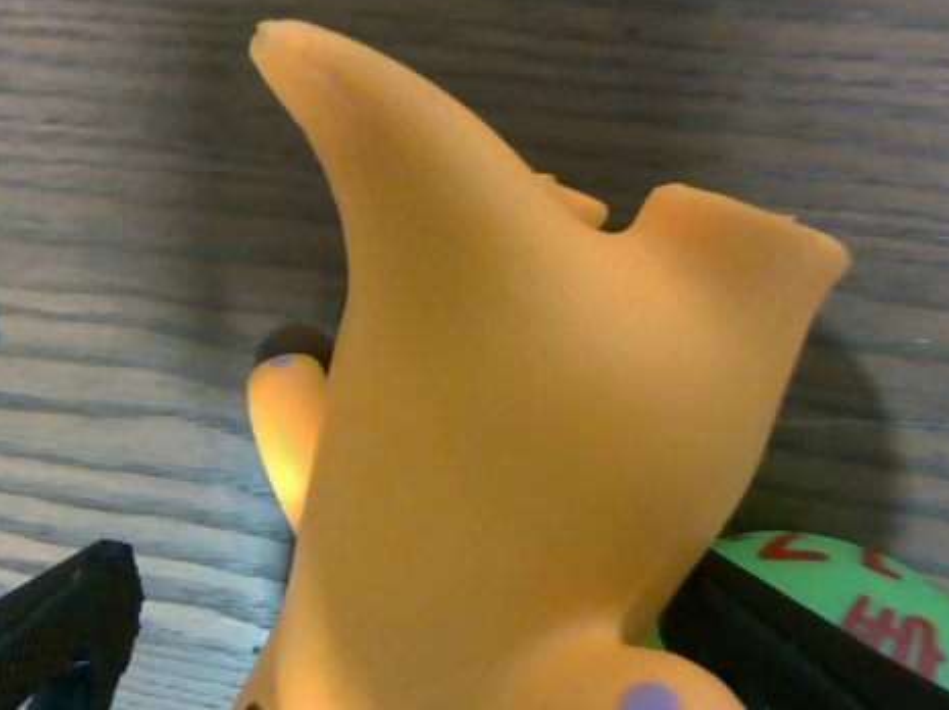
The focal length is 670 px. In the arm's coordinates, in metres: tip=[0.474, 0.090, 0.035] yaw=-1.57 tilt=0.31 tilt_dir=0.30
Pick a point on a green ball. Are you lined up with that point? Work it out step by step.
Green ball: at (766, 553)
Where the gripper would land: (405, 467)
Gap right in the image: about 0.063 m
Gap up in the image: about -0.004 m
Image right, in the arm's axes = (cos(yaw), sin(yaw)) = (cos(-1.57), sin(-1.57)) = (0.001, -1.000)
Image up, in the arm's axes = (-sin(yaw), cos(yaw)) = (1.000, 0.001)
Move = gap right * image right + gap up * image up = 0.063 * (0.001, -1.000) + (-0.004) * (1.000, 0.001) = (-0.004, -0.063) m
New position = tip + move = (0.474, 0.090) + (-0.004, -0.063) = (0.470, 0.027) m
Length of the move = sqrt((-0.004)^2 + (-0.063)^2) = 0.063 m
Lined up (within 0.02 m)? 0.063 >= 0.02, so no
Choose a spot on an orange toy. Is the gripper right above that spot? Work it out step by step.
Orange toy: at (513, 458)
Where the gripper would land: (405, 467)
Gap right in the image: about 0.016 m
Gap up in the image: about 0.025 m
Image right, in the arm's axes = (cos(yaw), sin(yaw)) = (cos(-1.57), sin(-1.57)) = (0.001, -1.000)
Image up, in the arm's axes = (-sin(yaw), cos(yaw)) = (1.000, 0.001)
Move = gap right * image right + gap up * image up = 0.016 * (0.001, -1.000) + 0.025 * (1.000, 0.001) = (0.025, -0.016) m
New position = tip + move = (0.474, 0.090) + (0.025, -0.016) = (0.499, 0.074) m
Length of the move = sqrt(0.025^2 + (-0.016)^2) = 0.030 m
Lined up (within 0.02 m)? 0.030 >= 0.02, so no
